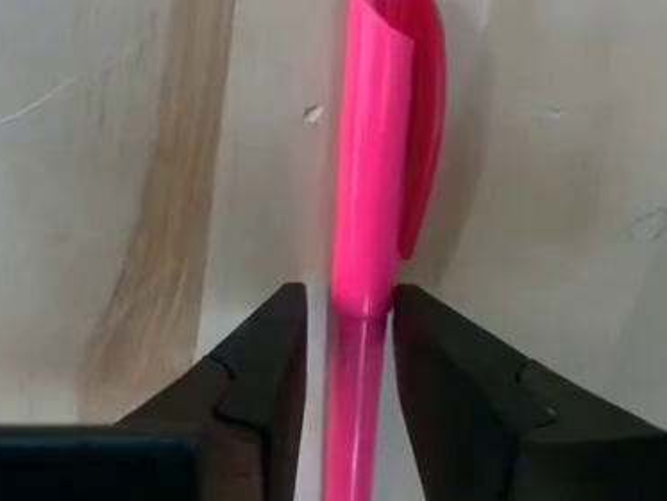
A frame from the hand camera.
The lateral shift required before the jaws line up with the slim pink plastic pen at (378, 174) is 0.2 cm to the right.
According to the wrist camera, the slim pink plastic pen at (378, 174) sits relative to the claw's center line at 2.8 cm up.
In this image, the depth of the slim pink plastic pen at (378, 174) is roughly 9.8 cm.
